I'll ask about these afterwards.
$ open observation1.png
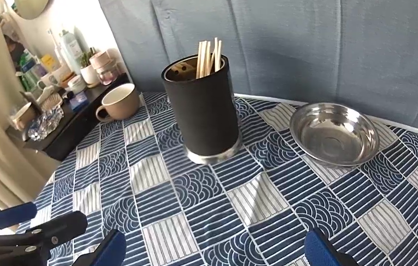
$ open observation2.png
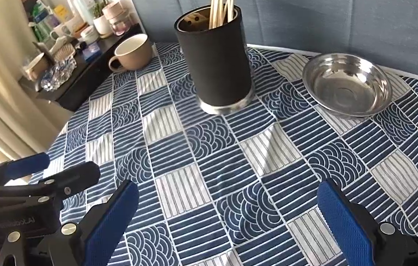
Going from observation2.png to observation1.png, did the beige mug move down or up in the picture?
Down.
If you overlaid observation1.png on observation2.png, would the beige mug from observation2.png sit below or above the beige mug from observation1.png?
Above.
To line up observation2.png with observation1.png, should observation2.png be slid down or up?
Down.
